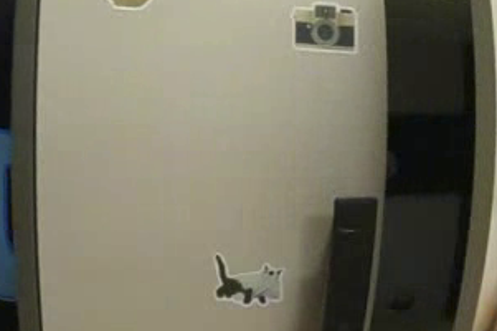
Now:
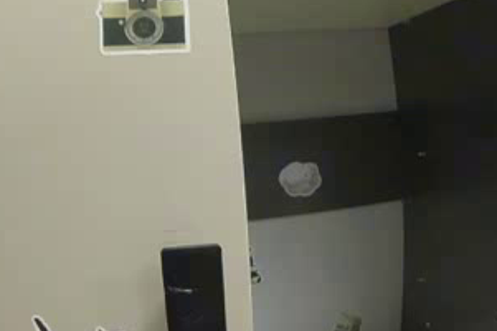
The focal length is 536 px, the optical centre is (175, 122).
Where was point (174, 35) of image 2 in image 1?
[346, 40]
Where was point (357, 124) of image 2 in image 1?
[433, 125]
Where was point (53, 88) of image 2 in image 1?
[254, 72]
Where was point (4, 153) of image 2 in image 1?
[210, 120]
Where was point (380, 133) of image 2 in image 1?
[451, 134]
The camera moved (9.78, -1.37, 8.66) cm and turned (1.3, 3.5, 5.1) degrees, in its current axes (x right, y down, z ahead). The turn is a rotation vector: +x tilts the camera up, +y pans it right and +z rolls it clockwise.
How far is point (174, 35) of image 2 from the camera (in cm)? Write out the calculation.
In image 1: (346, 40)
Lens distortion: too large to triangulate
Estimated depth: about 30.0 cm
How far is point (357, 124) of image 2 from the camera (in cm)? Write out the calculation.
In image 1: (433, 125)
Lens distortion: too large to triangulate
Estimated depth: about 62.2 cm
